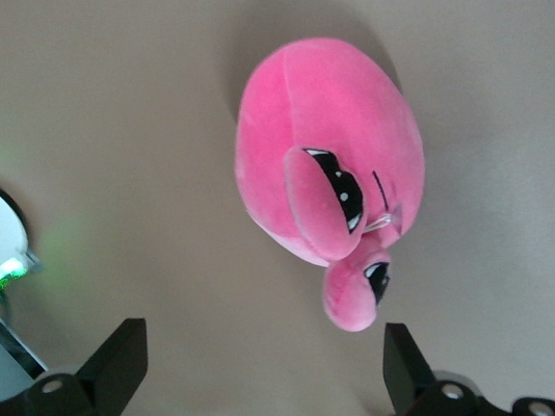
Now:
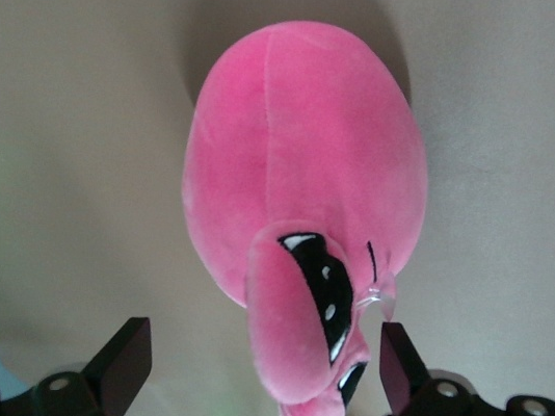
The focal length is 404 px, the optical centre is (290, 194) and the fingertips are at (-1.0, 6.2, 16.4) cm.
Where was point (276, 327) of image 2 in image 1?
[305, 191]
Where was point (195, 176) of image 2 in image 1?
[244, 150]
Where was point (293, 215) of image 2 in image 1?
[313, 145]
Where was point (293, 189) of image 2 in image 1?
[312, 135]
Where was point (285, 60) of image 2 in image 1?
[296, 60]
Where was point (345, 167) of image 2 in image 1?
[346, 118]
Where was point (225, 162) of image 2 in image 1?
[264, 132]
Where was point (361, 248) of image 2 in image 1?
[368, 175]
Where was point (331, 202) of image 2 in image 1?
[340, 141]
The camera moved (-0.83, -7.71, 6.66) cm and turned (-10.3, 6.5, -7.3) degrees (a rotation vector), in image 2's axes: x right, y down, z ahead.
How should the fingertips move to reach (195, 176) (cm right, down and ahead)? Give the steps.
In image 1: (244, 150)
Lens distortion: small
With the camera's turn undone = (244, 150) rotated by (10.3, -6.5, 7.3) degrees = (205, 64)
Shift in y = 64 - 176 = -112 px
Pixels from centre = 64 - 194 = -130 px
Depth = (focal length × move down - pixels from centre × move ahead) / shift = (404 × (-7.71) - (-130) × 6.66) / (-112) = (-3114.84 - (-865.8)) / (-112) = -2249.04 / (-112) = 20.1 cm
Right of the camera = (x - centre x) × depth / focal length = (195 - 290) × 20.1 / 404 = -4.7 cm
Down from the camera = (y - centre y) × depth / focal length = (176 - 194) × 20.1 / 404 = -0.9 cm
From the fingertips = (right, down, depth) - fingertips = (-4.7, -0.9, 20.1) - (-1.0, 6.2, 16.4) = (-3.7, -7.1, 3.7) cm
Would the fingertips close on that exact spot? no
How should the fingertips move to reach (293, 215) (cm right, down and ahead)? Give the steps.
In image 1: (313, 145)
Lens distortion: small
With the camera's turn undone = (313, 145) rotated by (10.3, -6.5, 7.3) degrees = (278, 70)
Shift in y = 70 - 215 = -145 px
Pixels from centre = 70 - 194 = -124 px
Depth = (focal length × move down - pixels from centre × move ahead) / shift = (404 × (-7.71) - (-124) × 6.66) / (-145) = (-3114.84 - (-825.84)) / (-145) = -2289 / (-145) = 15.8 cm
Right of the camera = (x - centre x) × depth / focal length = (293 - 290) × 15.8 / 404 = 0.1 cm
Down from the camera = (y - centre y) × depth / focal length = (215 - 194) × 15.8 / 404 = 0.8 cm
From the fingertips = (right, down, depth) - fingertips = (0.1, 0.8, 15.8) - (-1.0, 6.2, 16.4) = (1.1, -5.4, -0.6) cm
Would the fingertips close on that exact spot? no
